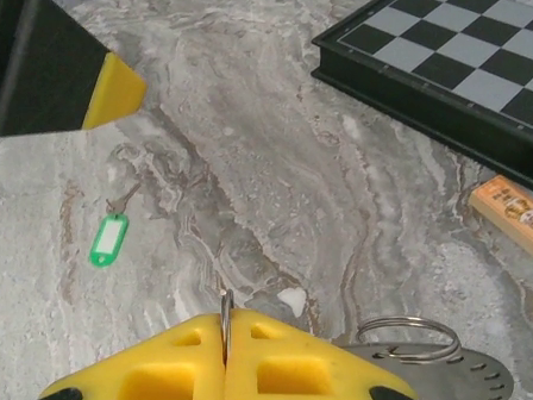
(1) Which is in closer range of the fingertips, the grey perforated disc or the chessboard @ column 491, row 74?
[a] the chessboard [b] the grey perforated disc
Solution: b
